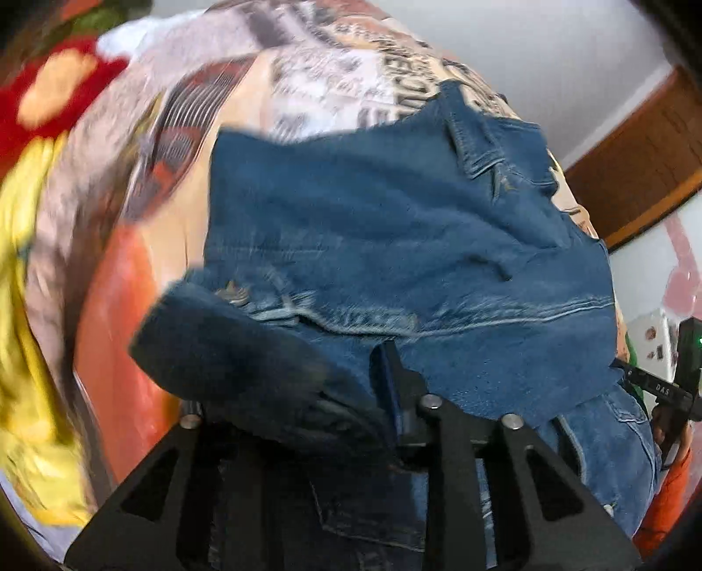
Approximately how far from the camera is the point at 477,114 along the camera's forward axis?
0.218 m

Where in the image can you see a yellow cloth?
(26, 352)

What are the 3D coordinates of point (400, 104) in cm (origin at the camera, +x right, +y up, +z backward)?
(5.1, 18.8, -23.7)

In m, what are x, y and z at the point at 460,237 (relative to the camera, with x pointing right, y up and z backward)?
(0.077, 0.032, -0.180)

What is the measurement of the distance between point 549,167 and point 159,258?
1.360 ft

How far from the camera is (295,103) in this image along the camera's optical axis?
21.4 cm

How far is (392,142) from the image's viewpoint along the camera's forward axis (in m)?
0.201

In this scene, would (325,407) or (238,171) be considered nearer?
(325,407)

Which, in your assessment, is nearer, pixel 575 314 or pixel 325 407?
pixel 325 407

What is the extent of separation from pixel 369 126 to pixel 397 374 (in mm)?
225

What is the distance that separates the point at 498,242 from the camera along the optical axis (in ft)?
0.632

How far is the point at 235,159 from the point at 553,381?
0.263 meters

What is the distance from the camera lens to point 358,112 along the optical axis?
0.739 feet

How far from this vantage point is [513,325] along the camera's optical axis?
6.11 inches

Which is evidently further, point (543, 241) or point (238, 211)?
point (543, 241)

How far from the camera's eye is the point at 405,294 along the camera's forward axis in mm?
153

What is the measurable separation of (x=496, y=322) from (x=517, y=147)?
21.6 centimetres

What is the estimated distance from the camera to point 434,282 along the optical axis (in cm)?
16.1
